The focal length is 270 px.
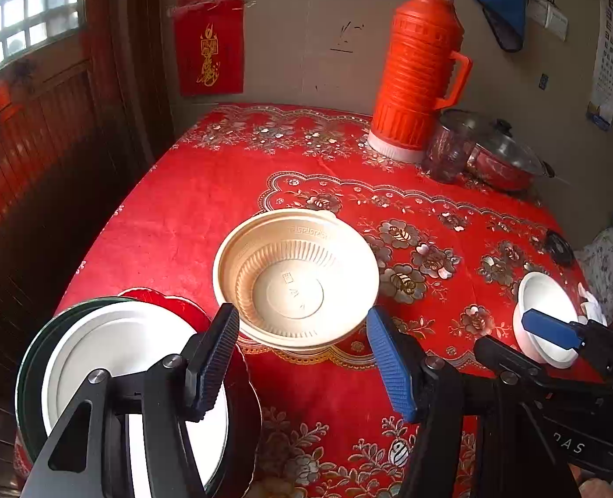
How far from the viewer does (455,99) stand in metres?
0.335

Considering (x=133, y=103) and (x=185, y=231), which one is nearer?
(x=185, y=231)

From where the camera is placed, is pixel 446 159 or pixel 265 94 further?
pixel 265 94

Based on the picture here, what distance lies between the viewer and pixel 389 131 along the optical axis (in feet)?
1.421

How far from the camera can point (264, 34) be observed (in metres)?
0.469

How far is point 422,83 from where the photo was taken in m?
0.345

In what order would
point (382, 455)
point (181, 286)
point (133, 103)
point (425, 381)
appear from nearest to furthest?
point (425, 381) < point (382, 455) < point (181, 286) < point (133, 103)

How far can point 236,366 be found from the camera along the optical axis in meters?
0.169

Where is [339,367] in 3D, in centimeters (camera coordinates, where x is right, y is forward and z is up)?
(3.0, 22.0, -10.4)

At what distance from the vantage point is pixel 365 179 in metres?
0.405

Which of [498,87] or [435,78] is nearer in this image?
[435,78]

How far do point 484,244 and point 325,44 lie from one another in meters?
0.526

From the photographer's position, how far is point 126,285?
249 millimetres

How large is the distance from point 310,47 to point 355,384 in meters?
0.641

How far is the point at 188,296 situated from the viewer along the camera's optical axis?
0.826 feet

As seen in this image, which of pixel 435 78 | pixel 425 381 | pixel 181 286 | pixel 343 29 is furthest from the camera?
pixel 343 29

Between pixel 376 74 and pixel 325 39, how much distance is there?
146 mm

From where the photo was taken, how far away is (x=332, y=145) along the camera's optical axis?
1.542ft

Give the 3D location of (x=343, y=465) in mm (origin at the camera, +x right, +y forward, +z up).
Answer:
(31, 162, -172)

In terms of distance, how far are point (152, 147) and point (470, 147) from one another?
0.755 metres

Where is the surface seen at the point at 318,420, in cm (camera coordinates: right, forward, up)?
(1.0, 18.8, -14.0)

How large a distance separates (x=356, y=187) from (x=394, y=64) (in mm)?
227

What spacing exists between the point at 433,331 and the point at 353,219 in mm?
173
